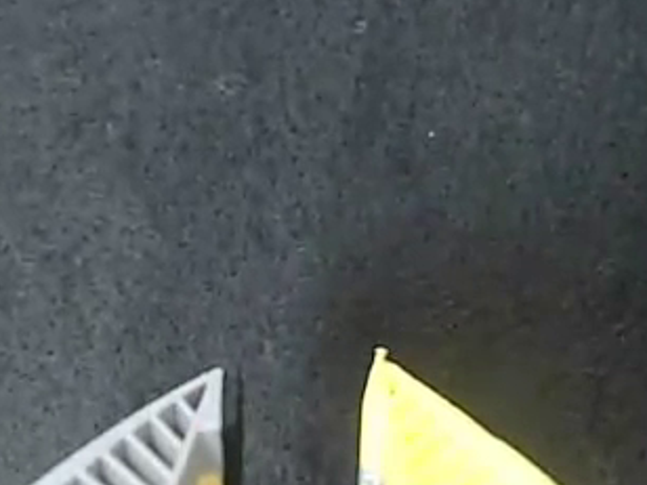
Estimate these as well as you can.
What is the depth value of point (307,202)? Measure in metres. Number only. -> 0.140
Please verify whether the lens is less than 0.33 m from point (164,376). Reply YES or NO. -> YES
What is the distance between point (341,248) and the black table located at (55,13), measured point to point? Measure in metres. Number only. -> 0.054
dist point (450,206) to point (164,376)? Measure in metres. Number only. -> 0.050
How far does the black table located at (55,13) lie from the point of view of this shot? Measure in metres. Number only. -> 0.139
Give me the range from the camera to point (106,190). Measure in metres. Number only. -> 0.141
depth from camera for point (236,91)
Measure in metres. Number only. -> 0.139
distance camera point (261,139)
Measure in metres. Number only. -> 0.140
